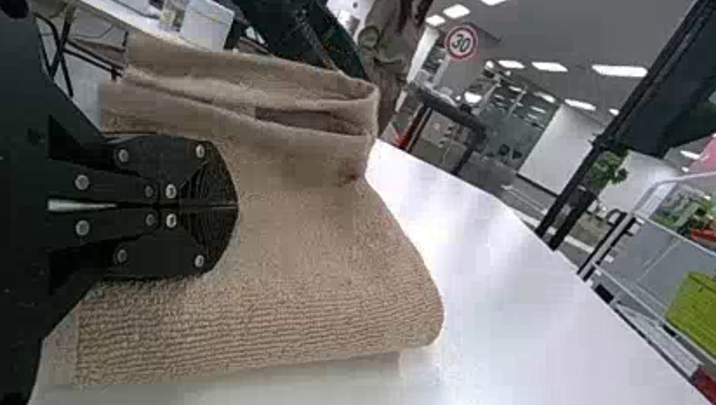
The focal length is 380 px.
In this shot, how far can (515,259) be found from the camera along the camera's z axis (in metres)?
0.51

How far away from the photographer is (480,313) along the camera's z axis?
327 millimetres

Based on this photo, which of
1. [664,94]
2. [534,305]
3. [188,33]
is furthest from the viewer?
[664,94]

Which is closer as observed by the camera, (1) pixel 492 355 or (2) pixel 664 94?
(1) pixel 492 355

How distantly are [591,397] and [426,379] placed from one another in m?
0.16

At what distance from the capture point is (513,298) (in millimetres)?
391

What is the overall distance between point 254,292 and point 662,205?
1843 millimetres

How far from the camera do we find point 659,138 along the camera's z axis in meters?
1.70

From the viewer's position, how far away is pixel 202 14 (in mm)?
1148

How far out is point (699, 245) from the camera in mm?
1284

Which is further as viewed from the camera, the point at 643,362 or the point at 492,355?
the point at 643,362

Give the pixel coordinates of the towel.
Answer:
(310, 282)

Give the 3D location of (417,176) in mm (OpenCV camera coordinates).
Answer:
(112, -48, 702)

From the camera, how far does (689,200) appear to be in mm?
1448

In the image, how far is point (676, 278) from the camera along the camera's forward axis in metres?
1.60

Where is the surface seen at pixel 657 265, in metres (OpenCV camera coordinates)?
(1.404, 0.293, 1.727)

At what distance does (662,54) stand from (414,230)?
1911 millimetres

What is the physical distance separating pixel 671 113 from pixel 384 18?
1390 mm
